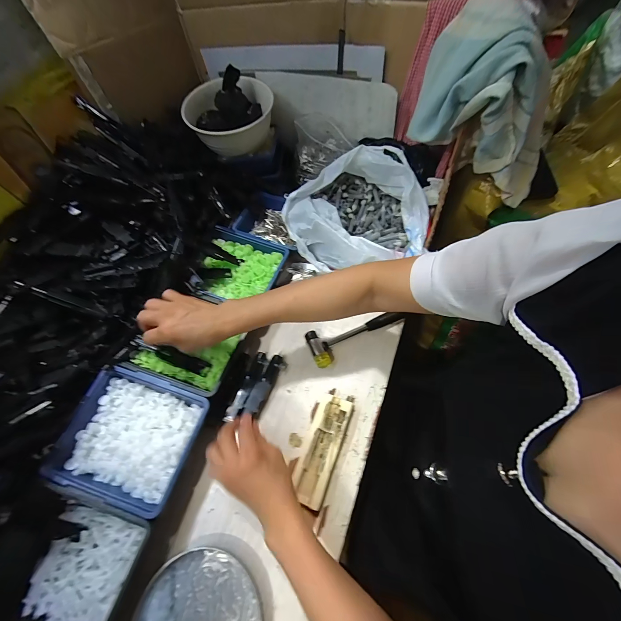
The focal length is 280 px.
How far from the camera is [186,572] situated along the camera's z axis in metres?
0.345

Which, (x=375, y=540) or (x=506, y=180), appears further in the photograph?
(x=375, y=540)

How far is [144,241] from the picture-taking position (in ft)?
1.539

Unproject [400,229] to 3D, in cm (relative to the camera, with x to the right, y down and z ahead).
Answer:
(17.3, -15.6, 54.4)

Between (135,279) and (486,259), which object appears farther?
(135,279)

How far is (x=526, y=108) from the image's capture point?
34.8 centimetres

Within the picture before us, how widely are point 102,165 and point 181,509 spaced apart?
0.536 m

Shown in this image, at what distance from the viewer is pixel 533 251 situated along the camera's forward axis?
0.203m

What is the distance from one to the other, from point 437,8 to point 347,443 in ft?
2.017

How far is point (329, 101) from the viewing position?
532 mm

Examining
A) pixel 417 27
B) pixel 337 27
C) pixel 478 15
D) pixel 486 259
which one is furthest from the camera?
pixel 337 27

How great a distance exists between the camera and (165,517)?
378mm

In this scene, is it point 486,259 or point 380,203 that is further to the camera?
point 380,203

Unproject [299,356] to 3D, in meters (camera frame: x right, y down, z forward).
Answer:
(-0.019, 0.078, 0.480)

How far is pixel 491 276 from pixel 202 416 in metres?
0.384

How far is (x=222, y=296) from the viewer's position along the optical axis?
49.5cm

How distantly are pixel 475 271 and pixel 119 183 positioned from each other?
529 millimetres

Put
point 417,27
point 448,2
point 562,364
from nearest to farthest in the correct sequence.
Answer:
point 562,364, point 448,2, point 417,27

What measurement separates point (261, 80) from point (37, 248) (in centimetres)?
48.9

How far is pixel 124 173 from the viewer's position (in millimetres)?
460

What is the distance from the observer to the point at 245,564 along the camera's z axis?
34.7cm

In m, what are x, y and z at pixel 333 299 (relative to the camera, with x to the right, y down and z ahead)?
(0.030, -0.014, 0.366)

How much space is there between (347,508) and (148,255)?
0.472 meters
